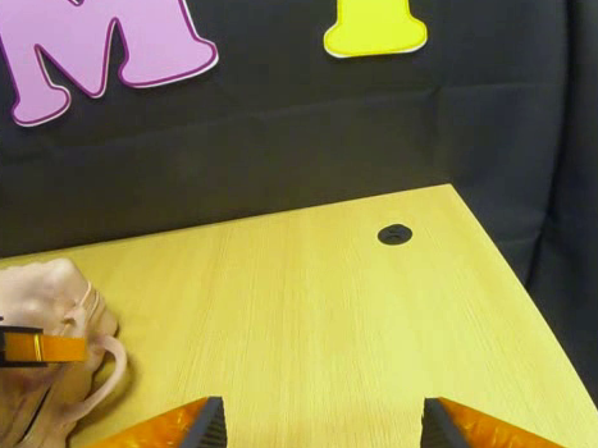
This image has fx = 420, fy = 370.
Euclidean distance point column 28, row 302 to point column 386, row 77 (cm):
62
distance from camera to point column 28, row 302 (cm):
39
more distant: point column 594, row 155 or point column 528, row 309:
point column 594, row 155
